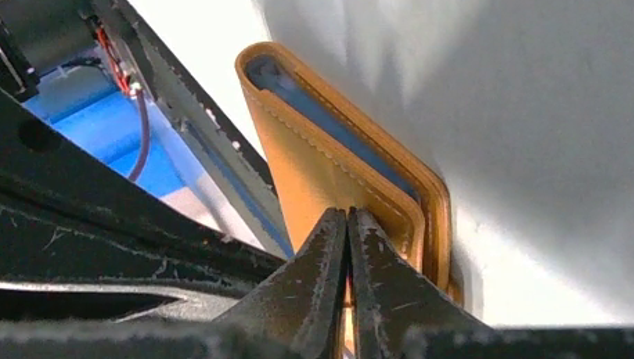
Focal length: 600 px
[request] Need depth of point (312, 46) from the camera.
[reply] 150 millimeters
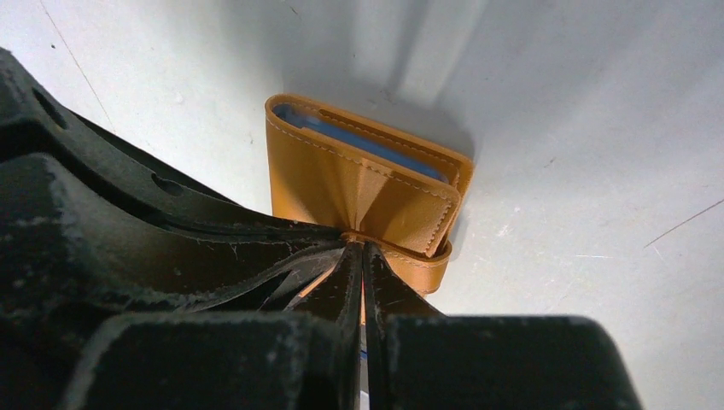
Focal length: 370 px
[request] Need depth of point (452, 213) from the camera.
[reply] 116 millimeters
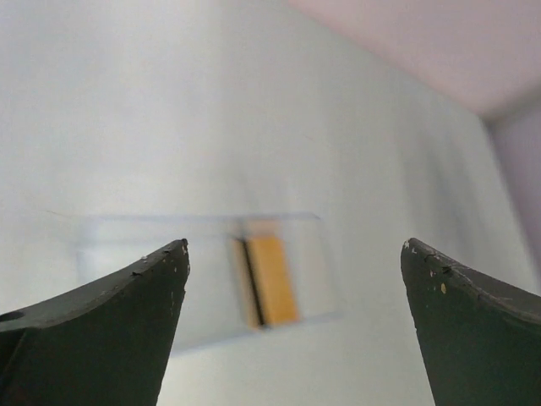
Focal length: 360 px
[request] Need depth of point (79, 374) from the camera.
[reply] 79 millimeters
